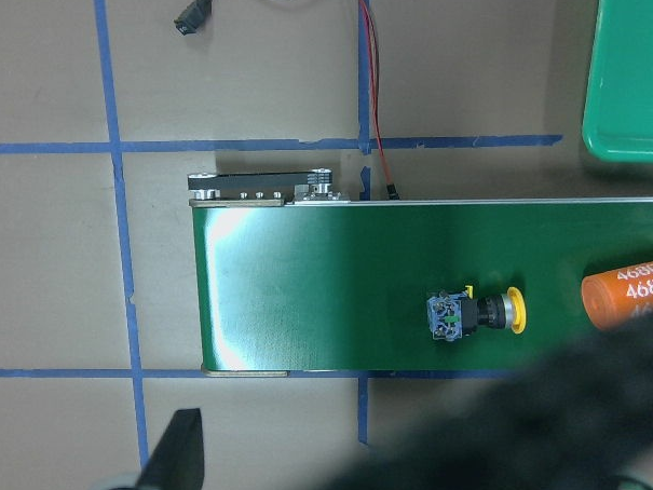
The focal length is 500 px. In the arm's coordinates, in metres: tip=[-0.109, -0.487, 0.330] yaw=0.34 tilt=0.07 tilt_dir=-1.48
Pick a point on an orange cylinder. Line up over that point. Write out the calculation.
Orange cylinder: at (617, 295)
Where the gripper would land: (332, 248)
Gap right in the picture ~ 0.227 m
Gap up in the picture ~ -0.037 m
Picture right, in the arm's axes = (cos(yaw), sin(yaw)) = (cos(0.34), sin(0.34)) = (0.943, 0.333)
Picture up, in the arm's axes = (-sin(yaw), cos(yaw)) = (-0.333, 0.943)
Move = gap right * picture right + gap up * picture up = 0.227 * (0.943, 0.333) + (-0.037) * (-0.333, 0.943) = (0.226, 0.041) m
Goal = tip + move = (-0.109, -0.487) + (0.226, 0.041) = (0.117, -0.446) m
Distance to move = sqrt(0.226**2 + 0.041**2) = 0.230 m
Lined up before the move (within 0.02 m)? 0.230 >= 0.02, so no
